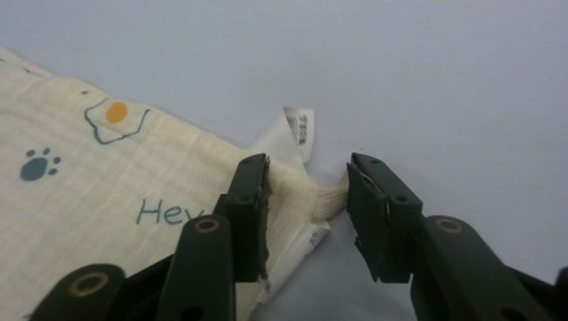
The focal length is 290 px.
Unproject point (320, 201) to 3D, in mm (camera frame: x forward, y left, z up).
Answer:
(89, -11, -13)

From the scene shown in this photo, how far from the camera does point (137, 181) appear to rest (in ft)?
0.390

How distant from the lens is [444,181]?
117 millimetres

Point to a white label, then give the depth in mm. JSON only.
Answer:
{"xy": [299, 126], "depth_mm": 129}

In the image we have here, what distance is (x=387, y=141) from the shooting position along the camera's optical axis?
0.410 feet

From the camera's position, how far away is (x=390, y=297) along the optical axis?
100mm

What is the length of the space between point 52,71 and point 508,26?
0.234 metres

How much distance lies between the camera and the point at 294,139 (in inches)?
4.88

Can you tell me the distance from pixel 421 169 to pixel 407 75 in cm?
4.9

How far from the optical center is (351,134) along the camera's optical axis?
0.127m

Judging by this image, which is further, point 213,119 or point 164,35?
point 164,35

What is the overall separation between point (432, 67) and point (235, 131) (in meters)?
0.100

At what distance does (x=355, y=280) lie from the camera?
0.102 metres

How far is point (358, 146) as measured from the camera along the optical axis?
0.408ft

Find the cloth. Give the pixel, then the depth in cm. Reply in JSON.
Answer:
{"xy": [101, 174], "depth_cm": 12.0}

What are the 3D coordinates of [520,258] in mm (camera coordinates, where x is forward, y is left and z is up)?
(104, -85, -36)

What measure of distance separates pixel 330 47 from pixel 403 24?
43 millimetres

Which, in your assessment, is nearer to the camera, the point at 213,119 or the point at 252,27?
the point at 213,119
